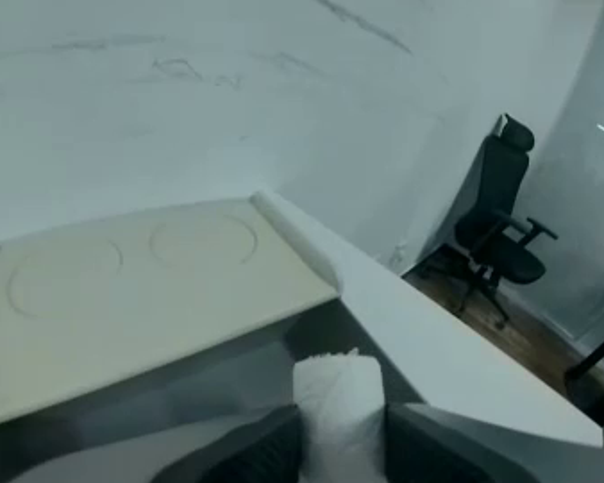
pixel column 497, row 390 depth value: 19.8 centimeters
pixel column 478, row 290 distance from viewpoint: 181.0 centimeters
pixel column 329, row 317 depth estimate: 18.3 centimeters
